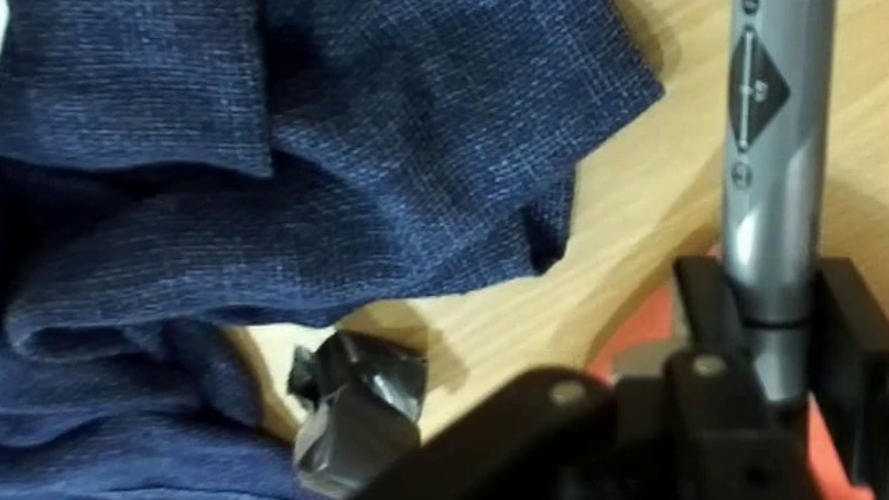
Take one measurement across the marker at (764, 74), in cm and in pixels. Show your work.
Real size: about 1.5 cm
Edge pixels: (728, 72), (829, 78)
Size in the image = sqrt((829 - 728)^2 + (78 - 72)^2) = 101 px
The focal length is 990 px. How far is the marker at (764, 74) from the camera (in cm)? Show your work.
Depth = focal length * real size / size in the image = 990 * 1.5 / 101 = 14.7 cm
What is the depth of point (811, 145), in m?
0.148
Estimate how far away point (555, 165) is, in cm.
36.4
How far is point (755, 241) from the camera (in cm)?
15.4
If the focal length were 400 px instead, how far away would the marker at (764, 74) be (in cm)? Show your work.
Depth = focal length * real size / size in the image = 400 * 1.5 / 101 = 5.9 cm
